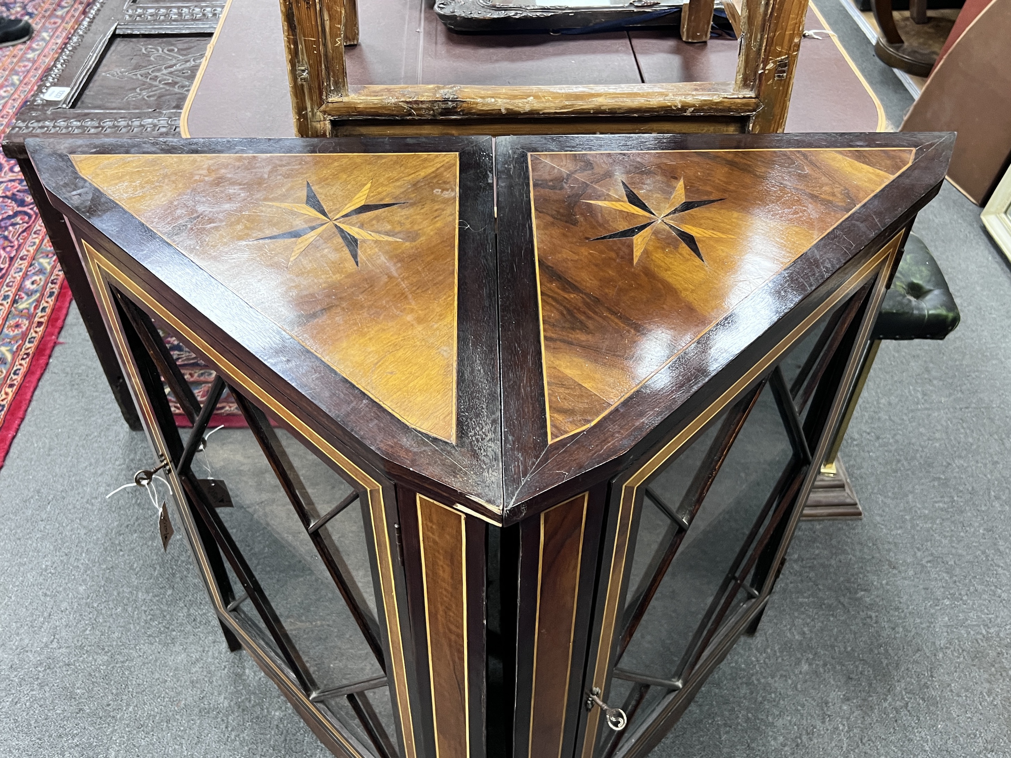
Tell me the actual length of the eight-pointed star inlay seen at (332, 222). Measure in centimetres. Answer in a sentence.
The longest measurement of the eight-pointed star inlay seen at (332, 222) is around 14.0cm.
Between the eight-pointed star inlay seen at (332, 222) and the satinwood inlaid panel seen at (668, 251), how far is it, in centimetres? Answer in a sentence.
The distance of the satinwood inlaid panel seen at (668, 251) from the eight-pointed star inlay seen at (332, 222) is about 30.0cm.
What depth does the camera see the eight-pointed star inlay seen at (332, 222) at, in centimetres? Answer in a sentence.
The eight-pointed star inlay seen at (332, 222) sits 113.1cm from the camera.
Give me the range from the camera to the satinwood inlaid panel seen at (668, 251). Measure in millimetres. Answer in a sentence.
The camera is separated from the satinwood inlaid panel seen at (668, 251) by 1113mm.
